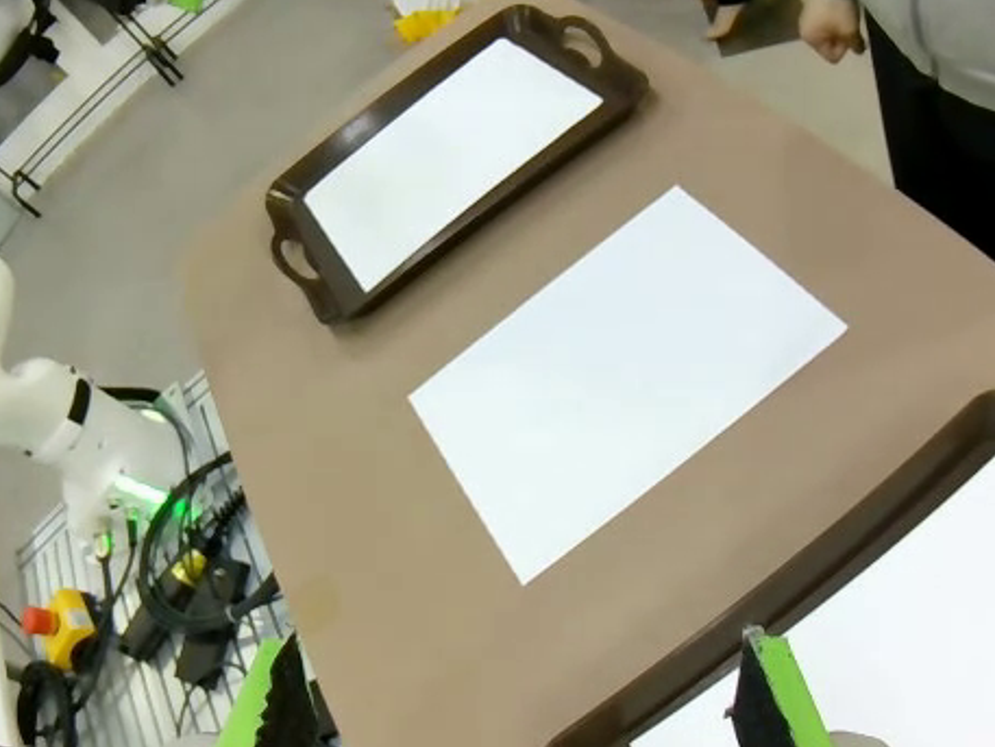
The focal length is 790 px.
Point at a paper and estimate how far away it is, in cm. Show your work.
Location: (610, 377)
Endpoints: (467, 492), (763, 256)
Size in the image = √((763 − 467)² + (492 − 256)²) = 379 px
True size ≈ 29.4 cm
Depth = focal length × true size / size in the image = 790 × 29.4 / 379 = 61.3 cm
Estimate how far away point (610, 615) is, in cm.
50.9
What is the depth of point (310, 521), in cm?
65.3
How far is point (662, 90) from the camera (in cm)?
71.3
